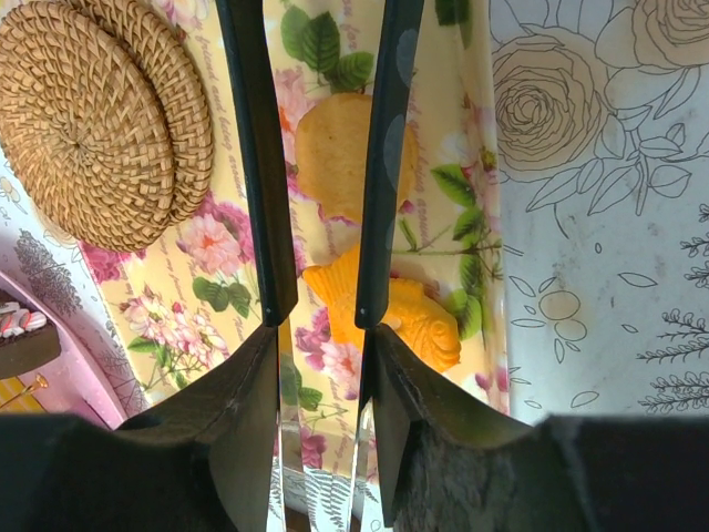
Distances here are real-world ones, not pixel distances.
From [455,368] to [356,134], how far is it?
0.322ft

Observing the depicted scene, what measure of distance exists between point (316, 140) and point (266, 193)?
39 mm

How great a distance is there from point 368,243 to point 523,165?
5.6 centimetres

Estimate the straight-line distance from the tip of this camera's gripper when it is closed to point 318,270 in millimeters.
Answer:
37

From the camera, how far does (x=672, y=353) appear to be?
0.503 ft

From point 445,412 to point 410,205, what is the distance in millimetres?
97

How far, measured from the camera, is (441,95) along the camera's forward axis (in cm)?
14.5

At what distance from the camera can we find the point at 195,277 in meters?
0.230

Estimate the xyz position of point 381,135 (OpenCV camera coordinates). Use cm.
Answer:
(0.6, -3.1, 11.6)

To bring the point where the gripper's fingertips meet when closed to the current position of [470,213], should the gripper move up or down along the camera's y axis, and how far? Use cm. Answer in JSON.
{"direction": "up", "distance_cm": 3.7}

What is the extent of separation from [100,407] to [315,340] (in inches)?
9.16

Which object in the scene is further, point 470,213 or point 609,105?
point 470,213

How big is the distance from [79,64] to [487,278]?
17.3cm

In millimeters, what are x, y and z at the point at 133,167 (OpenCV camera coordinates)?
(-92, -41, 194)

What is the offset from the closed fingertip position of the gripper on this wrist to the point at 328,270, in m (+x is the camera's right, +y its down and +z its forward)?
(-0.001, -0.018, 0.030)

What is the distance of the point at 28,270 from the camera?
12.37 inches

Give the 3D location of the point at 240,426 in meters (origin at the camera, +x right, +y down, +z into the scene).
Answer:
(-0.017, 0.023, 0.068)

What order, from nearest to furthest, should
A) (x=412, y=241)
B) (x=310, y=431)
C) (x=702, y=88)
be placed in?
(x=702, y=88) < (x=412, y=241) < (x=310, y=431)

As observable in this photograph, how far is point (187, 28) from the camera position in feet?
0.551

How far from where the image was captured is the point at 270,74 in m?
0.115

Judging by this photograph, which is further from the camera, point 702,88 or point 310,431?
point 310,431

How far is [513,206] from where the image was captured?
0.505 ft

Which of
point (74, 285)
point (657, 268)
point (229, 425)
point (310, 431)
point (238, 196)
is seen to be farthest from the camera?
point (74, 285)

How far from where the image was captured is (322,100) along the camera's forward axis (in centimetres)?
16.0

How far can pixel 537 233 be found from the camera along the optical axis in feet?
0.508

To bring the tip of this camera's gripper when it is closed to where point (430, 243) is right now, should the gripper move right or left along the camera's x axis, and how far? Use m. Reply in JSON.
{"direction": "right", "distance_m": 0.035}
